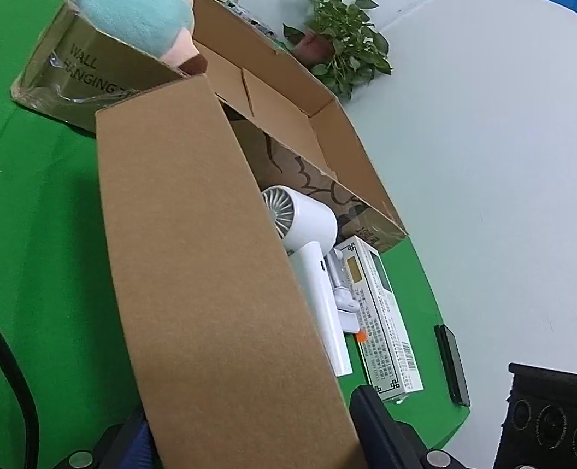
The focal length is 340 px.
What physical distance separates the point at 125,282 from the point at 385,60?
1.27 meters

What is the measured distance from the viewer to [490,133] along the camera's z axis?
799 mm

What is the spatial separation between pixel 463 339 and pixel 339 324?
603 millimetres

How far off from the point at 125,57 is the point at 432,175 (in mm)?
883

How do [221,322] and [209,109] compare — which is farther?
[209,109]

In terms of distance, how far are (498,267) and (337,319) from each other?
2.094 feet

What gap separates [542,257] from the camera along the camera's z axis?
62.4cm

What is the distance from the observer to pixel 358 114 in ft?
3.79

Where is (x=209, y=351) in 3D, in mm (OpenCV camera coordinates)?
(-24, 36, 96)

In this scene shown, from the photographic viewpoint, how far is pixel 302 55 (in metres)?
1.15

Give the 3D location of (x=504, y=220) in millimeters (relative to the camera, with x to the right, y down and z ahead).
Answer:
(537, -63, 717)

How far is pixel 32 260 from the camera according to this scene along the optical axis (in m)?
0.13

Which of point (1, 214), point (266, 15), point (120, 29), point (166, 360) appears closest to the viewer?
point (166, 360)

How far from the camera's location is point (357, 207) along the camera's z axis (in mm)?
350

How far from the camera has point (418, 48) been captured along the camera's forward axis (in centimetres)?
105.6

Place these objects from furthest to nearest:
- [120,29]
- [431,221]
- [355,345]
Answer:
[431,221] → [355,345] → [120,29]

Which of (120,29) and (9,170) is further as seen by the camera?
(120,29)

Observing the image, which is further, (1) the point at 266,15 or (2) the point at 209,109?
(1) the point at 266,15

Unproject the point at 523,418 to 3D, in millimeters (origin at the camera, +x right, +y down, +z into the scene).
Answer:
(142, 96, 138)

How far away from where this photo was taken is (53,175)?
0.557ft

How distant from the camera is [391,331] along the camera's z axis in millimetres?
323

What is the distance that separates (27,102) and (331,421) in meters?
0.26

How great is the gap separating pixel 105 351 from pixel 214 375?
0.276 feet
